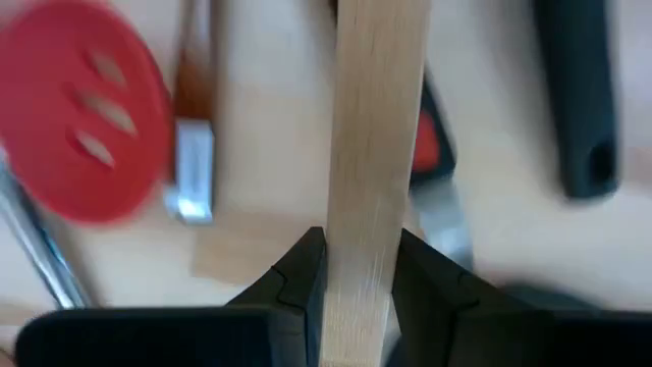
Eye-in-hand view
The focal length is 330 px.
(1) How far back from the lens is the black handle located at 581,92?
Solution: ~125 mm
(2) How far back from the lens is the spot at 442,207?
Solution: ~148 mm
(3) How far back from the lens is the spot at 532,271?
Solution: ~162 mm
